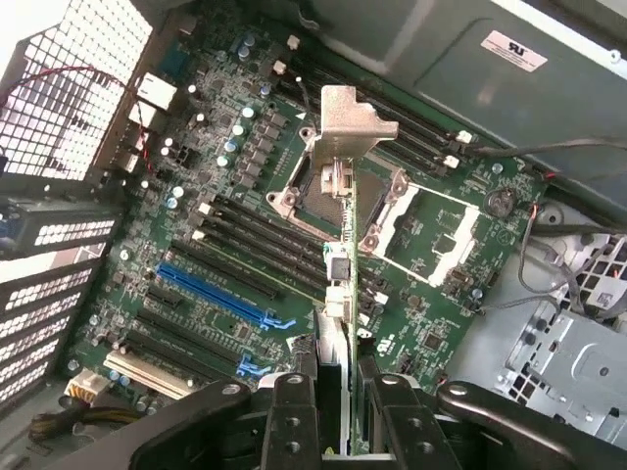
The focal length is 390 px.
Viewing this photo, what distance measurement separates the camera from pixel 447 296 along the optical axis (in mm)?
312

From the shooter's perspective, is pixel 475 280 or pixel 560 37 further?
pixel 475 280

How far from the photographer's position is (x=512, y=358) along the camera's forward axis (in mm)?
334

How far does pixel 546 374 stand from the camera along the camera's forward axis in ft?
0.770

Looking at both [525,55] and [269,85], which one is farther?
[269,85]

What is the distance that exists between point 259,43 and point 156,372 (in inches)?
10.55

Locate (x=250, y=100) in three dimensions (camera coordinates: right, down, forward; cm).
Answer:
(-4.7, -10.7, 29.3)

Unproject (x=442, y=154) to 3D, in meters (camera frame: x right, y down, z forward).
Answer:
(0.100, -0.066, 0.297)

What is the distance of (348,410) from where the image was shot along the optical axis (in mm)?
128

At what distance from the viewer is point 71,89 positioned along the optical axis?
20.6 centimetres

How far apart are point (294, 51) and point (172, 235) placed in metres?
0.166

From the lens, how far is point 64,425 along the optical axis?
249 millimetres

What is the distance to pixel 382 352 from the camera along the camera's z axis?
12.38 inches

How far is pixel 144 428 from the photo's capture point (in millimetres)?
83

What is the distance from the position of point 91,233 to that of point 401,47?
0.239 meters

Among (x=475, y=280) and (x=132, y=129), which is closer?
(x=132, y=129)

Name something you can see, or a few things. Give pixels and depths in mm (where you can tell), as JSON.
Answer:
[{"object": "gpu", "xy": [337, 295]}, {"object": "processor socket", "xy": [315, 205], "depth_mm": 300}]
